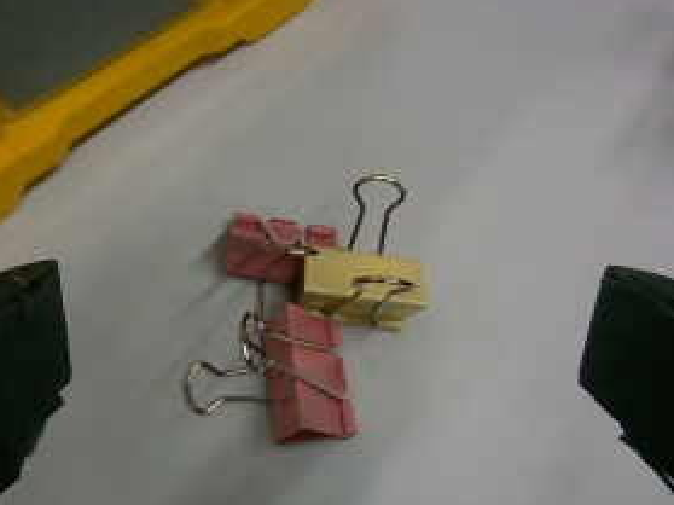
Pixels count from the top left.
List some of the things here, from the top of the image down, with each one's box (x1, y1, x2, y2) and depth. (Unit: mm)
yellow binder clip: [295, 174, 428, 331]; 177 mm
pink binder clip: [225, 213, 336, 285]; 187 mm
pink binder clip: [261, 302, 355, 442]; 172 mm

